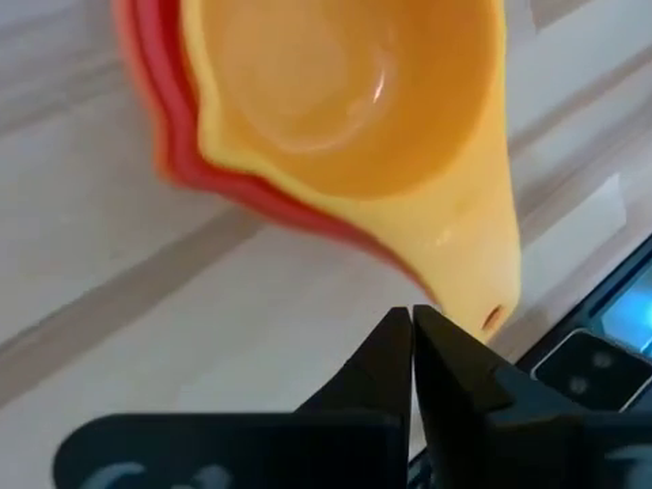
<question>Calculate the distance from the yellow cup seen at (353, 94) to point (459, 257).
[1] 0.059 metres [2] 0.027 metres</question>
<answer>1</answer>
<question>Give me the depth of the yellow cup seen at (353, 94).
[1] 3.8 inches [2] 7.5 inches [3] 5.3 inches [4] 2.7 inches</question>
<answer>3</answer>
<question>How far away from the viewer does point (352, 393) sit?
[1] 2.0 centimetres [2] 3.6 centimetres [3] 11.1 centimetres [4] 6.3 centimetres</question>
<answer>4</answer>
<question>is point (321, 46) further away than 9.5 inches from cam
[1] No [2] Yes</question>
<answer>1</answer>
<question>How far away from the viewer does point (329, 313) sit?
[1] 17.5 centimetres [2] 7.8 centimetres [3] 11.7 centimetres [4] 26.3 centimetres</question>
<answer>1</answer>
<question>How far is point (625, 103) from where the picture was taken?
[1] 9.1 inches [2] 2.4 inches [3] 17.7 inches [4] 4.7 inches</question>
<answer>1</answer>
